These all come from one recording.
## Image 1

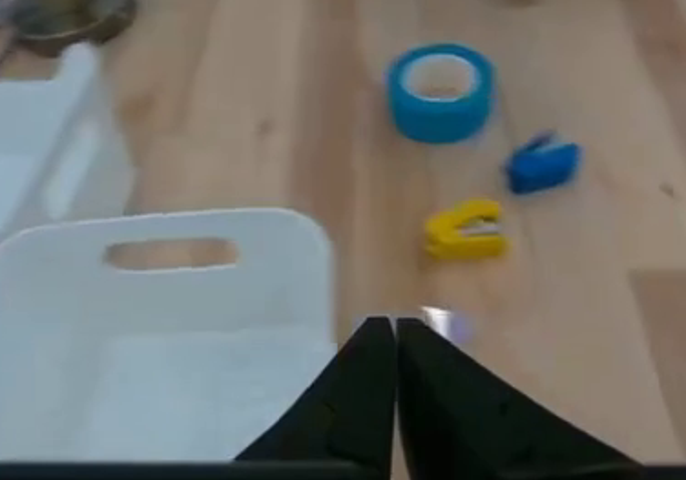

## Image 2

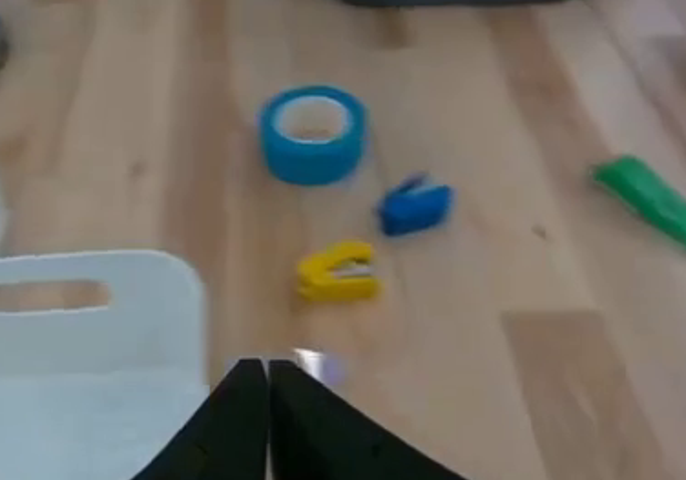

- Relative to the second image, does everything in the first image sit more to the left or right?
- right
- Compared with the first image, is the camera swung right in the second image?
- yes
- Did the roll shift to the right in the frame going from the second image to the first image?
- yes
